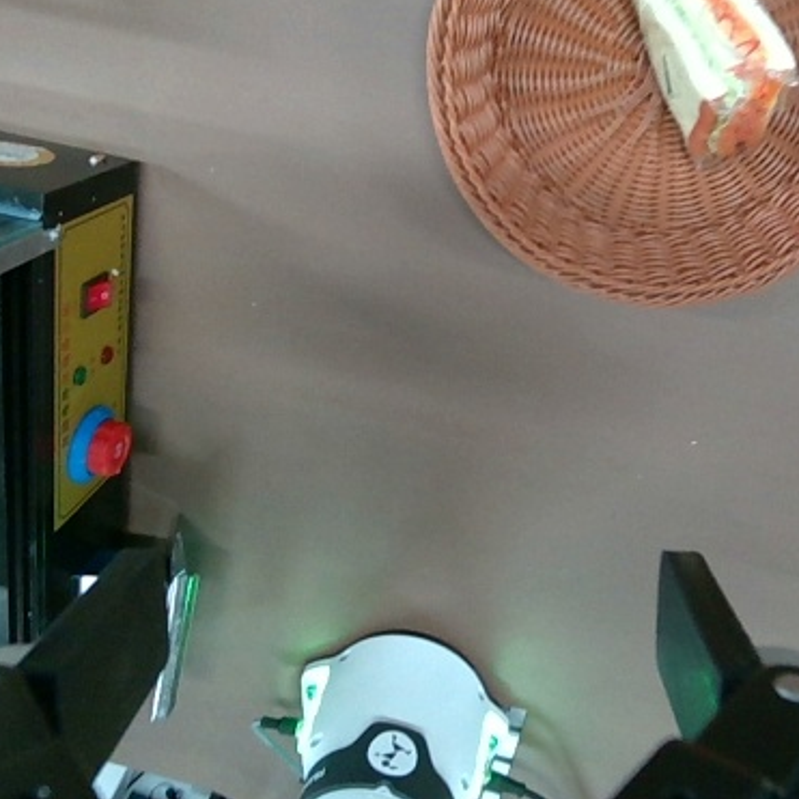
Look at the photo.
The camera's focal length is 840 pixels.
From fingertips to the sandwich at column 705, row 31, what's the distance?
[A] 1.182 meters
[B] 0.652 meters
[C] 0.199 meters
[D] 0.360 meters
D
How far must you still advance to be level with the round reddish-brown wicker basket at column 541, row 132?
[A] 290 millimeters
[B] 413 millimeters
B
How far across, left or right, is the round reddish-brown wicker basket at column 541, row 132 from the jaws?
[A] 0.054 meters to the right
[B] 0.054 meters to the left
A
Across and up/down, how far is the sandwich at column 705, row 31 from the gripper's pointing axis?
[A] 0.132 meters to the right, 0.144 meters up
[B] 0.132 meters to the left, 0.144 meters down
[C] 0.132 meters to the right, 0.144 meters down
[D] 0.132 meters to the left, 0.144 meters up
A
